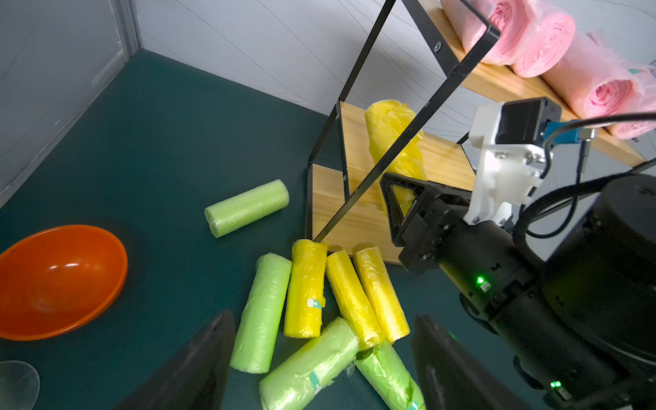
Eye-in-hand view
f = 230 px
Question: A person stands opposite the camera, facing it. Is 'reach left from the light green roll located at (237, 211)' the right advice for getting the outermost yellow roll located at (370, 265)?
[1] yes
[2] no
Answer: [1] yes

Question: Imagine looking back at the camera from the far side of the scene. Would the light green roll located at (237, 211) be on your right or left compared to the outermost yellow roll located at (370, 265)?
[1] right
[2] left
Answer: [1] right

